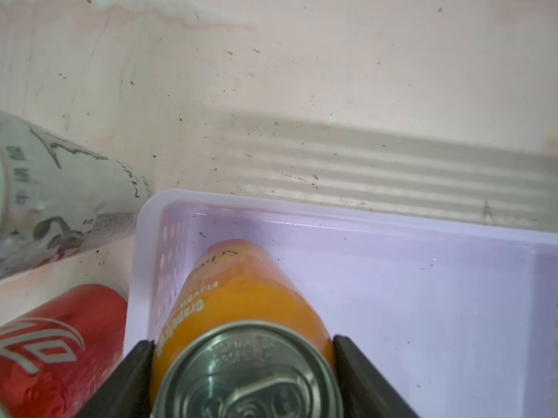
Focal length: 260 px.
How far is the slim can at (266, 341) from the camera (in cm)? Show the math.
Real size ~ 5.7 cm
Endpoints: (157, 341), (331, 341)
Size in the image = 331 - 157 = 174 px
Depth = focal length * real size / size in the image = 260 * 5.7 / 174 = 8.5 cm
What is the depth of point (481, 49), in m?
0.23
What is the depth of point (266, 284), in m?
0.09
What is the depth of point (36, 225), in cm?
8.2
